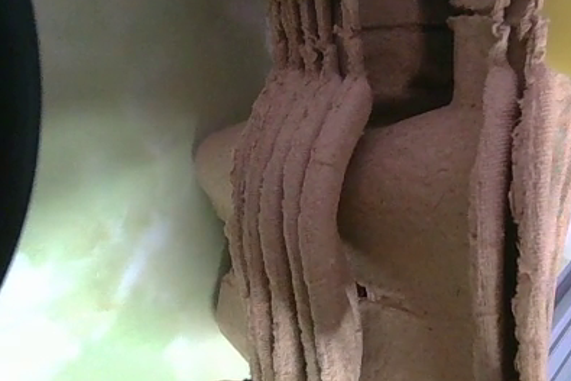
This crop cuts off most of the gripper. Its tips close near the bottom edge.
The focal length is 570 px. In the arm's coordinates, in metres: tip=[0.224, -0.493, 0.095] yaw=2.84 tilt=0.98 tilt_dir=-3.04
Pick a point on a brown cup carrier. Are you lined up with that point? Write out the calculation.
Brown cup carrier: at (404, 162)
Going straight down, the gripper lands at: (330, 357)
Gap right in the image ≈ 0.007 m
Gap up in the image ≈ 0.035 m
Image right, in the arm's axes = (cos(yaw), sin(yaw)) = (cos(2.84), sin(2.84)) = (-0.955, 0.297)
Image up, in the arm's axes = (-sin(yaw), cos(yaw)) = (-0.297, -0.955)
Move = gap right × image right + gap up × image up = 0.007 × (-0.955, 0.297) + 0.035 × (-0.297, -0.955) = (-0.017, -0.031) m
Target = tip + move = (0.224, -0.493) + (-0.017, -0.031) = (0.207, -0.524) m
Length of the move = √((-0.017)² + (-0.031)²) = 0.035 m
Lined up (within 0.02 m)? 0.035 ≥ 0.02, so no
